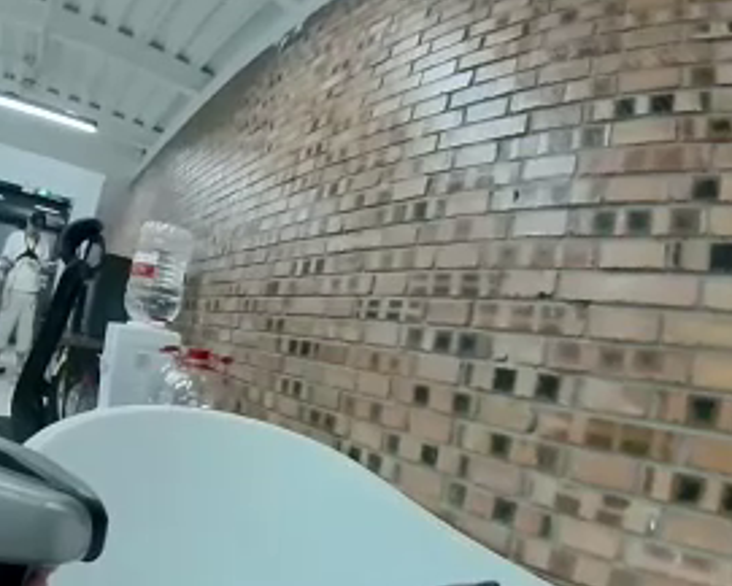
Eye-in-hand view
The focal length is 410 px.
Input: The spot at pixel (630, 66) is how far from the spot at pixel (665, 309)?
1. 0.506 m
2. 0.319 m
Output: 1
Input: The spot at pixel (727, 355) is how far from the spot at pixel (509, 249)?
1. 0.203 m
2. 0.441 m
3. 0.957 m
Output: 2
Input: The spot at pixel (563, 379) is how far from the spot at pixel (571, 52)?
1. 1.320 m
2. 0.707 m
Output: 2
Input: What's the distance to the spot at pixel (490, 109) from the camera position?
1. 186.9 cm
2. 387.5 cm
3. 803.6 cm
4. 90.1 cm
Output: 4
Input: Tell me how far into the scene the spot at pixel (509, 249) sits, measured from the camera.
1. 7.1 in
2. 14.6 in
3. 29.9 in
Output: 3
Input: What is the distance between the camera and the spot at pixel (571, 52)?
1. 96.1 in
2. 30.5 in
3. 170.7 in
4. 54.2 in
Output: 2
